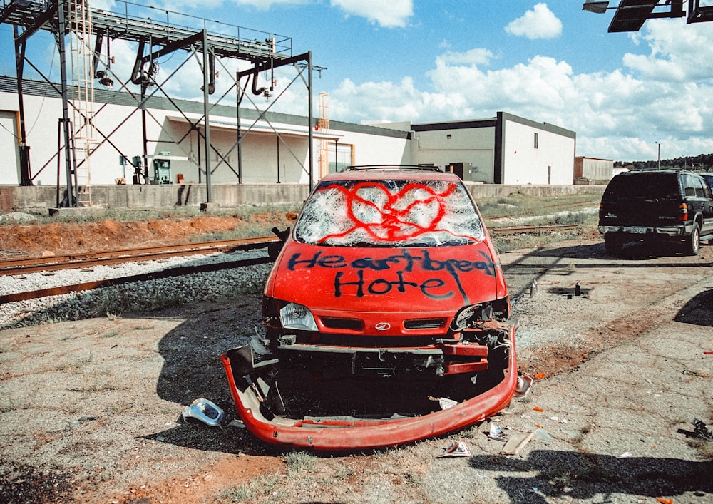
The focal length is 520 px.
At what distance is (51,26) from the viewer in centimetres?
1923

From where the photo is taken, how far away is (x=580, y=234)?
54.3 feet

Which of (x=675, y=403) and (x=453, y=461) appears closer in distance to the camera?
(x=453, y=461)

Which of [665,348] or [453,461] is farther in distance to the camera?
[665,348]

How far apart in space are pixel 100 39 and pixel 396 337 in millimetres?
23685

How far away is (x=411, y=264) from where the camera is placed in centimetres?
412

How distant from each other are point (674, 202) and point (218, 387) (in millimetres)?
10711

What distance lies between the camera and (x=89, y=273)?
986 cm

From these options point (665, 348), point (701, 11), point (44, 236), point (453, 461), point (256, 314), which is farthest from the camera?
point (44, 236)

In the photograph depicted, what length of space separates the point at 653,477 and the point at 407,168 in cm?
418

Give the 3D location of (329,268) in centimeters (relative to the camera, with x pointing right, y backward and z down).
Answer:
(-21, -406, 13)

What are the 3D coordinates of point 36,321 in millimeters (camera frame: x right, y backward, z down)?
(-4356, -7074, 952)

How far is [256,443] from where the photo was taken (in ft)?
11.8

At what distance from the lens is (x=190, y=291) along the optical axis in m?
8.46

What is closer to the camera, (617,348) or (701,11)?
(617,348)

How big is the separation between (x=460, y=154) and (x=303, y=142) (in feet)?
62.8

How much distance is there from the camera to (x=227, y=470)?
127 inches

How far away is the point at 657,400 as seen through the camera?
4.18 meters

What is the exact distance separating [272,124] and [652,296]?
30440 millimetres

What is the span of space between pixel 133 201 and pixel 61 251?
579cm

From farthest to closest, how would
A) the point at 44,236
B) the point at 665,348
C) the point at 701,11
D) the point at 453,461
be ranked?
the point at 44,236 → the point at 701,11 → the point at 665,348 → the point at 453,461

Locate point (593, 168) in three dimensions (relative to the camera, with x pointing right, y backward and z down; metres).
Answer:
(34.09, -74.69, -12.00)

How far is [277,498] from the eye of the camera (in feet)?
9.47
